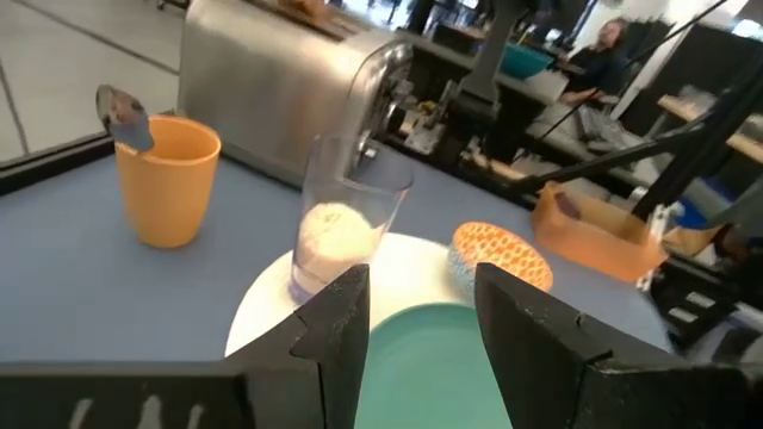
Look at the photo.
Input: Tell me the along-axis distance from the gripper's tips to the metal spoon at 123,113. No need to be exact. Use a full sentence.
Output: The forward offset of the metal spoon at 123,113 from the gripper's fingertips along the gripper's pointing direction is 0.17 meters.
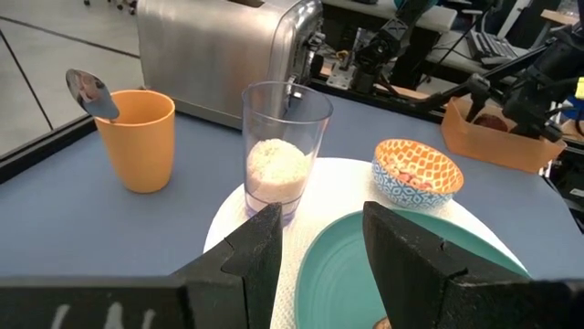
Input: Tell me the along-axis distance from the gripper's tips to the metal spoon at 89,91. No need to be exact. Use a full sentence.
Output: The forward offset of the metal spoon at 89,91 from the gripper's fingertips along the gripper's pointing direction is 0.15 meters.
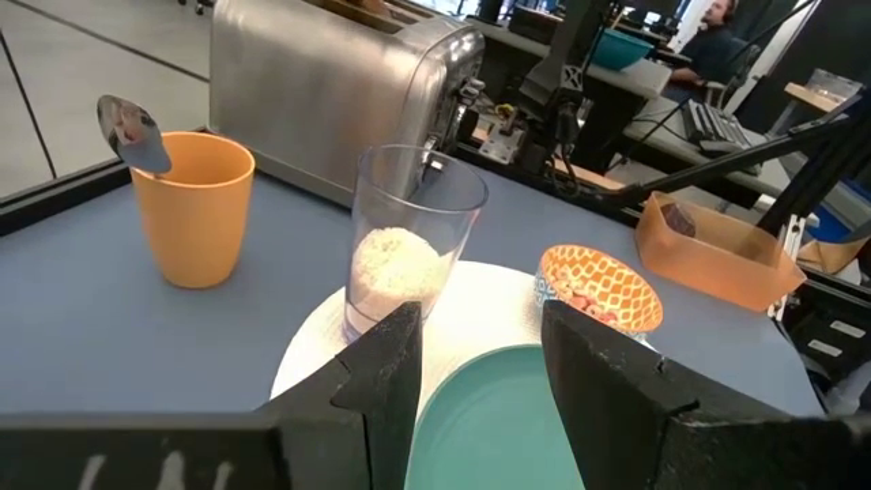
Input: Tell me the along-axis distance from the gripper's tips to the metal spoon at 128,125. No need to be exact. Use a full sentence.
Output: The forward offset of the metal spoon at 128,125 from the gripper's fingertips along the gripper's pointing direction is 0.15 meters.
